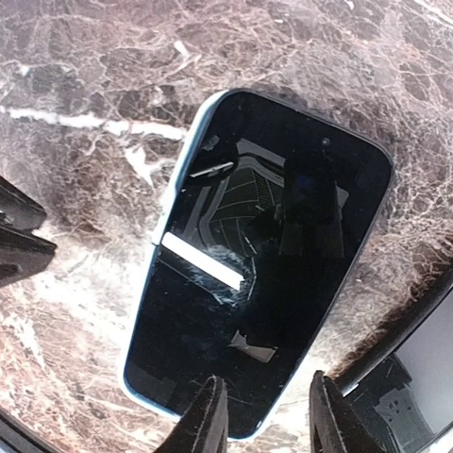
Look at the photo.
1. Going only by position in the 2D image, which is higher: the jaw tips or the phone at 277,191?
In the 2D image, the phone at 277,191 appears higher than the jaw tips.
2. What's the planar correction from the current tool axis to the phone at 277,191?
Shift 3 millimeters right and 49 millimeters up.
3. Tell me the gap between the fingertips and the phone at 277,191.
Around 69 millimeters, I'd say.
